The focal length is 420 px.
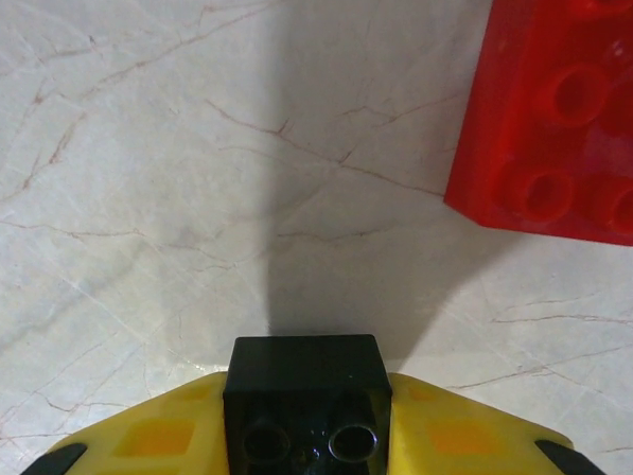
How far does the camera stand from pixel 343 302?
3.93 inches

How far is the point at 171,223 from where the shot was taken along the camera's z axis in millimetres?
92

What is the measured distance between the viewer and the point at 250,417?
0.079 m

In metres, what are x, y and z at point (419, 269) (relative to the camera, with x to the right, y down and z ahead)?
(0.024, 0.008, 0.098)

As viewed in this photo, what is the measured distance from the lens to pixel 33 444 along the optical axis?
0.108 m

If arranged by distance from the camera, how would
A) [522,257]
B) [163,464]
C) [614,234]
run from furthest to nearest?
[522,257], [614,234], [163,464]

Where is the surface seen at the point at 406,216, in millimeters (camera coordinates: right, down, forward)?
(20, -5, 94)

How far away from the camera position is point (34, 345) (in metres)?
0.099

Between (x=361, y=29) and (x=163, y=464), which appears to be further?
(x=361, y=29)

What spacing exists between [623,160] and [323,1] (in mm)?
61

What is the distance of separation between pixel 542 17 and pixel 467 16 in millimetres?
20

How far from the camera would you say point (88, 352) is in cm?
10.1

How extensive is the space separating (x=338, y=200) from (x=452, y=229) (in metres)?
0.027

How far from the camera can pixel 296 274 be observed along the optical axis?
9.7 centimetres

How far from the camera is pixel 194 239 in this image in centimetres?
9.4

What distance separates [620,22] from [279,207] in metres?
0.067

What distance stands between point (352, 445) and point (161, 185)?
2.60 inches

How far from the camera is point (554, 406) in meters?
0.112

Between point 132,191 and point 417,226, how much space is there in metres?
0.064

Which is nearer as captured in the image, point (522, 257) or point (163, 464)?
point (163, 464)

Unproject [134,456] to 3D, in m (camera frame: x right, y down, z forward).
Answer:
(-0.027, 0.033, 0.060)

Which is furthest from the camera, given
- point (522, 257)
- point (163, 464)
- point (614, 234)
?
point (522, 257)
